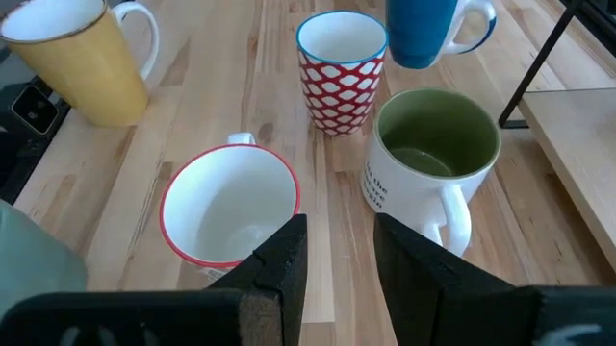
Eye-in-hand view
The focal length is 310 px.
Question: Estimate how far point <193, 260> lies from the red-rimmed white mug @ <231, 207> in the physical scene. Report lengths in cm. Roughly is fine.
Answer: 9

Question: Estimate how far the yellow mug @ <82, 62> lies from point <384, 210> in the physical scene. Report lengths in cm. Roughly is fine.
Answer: 31

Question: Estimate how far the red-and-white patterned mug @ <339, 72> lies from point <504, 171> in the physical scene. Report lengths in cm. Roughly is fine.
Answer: 20

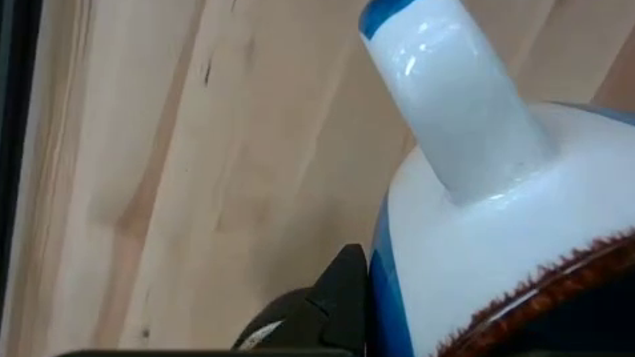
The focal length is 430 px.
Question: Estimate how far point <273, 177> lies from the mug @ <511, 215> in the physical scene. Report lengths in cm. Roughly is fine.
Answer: 22

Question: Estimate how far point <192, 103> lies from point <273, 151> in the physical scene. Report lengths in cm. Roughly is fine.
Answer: 6

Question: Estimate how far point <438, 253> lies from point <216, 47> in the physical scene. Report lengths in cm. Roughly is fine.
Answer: 23

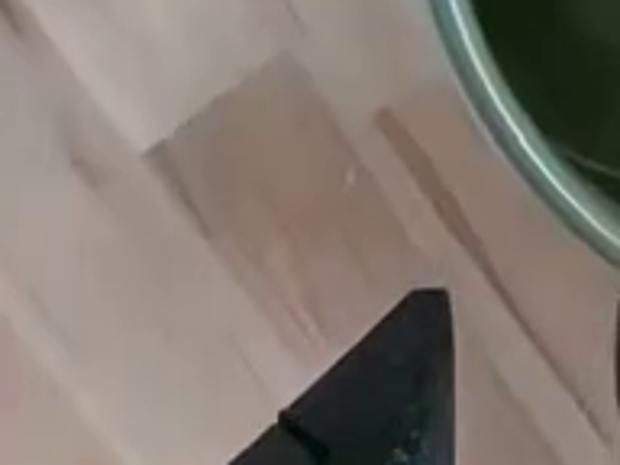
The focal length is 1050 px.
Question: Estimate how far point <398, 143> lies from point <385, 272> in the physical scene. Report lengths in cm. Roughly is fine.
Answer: 3

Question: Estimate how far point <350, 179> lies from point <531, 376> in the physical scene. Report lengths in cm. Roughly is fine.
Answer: 6

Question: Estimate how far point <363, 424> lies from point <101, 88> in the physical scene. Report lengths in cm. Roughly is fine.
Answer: 16

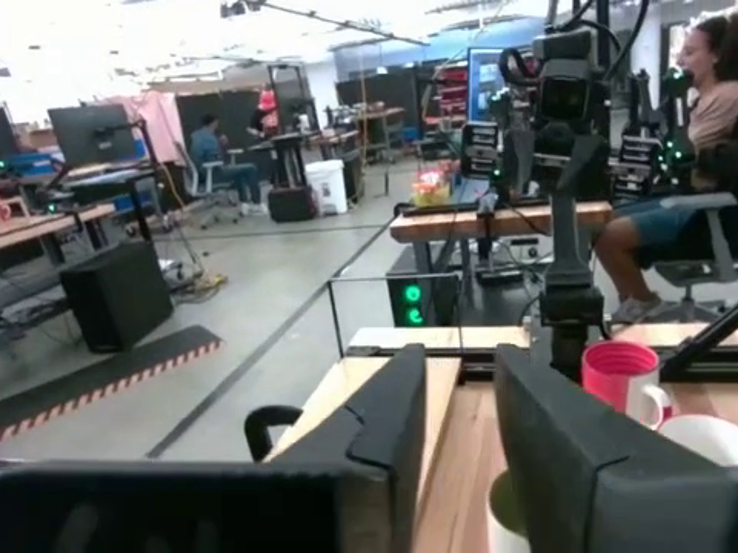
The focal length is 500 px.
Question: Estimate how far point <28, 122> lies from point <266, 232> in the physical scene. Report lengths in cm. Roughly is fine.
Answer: 226

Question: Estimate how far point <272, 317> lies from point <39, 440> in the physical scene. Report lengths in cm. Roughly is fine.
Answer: 135

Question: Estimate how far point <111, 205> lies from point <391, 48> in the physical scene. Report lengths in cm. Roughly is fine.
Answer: 294

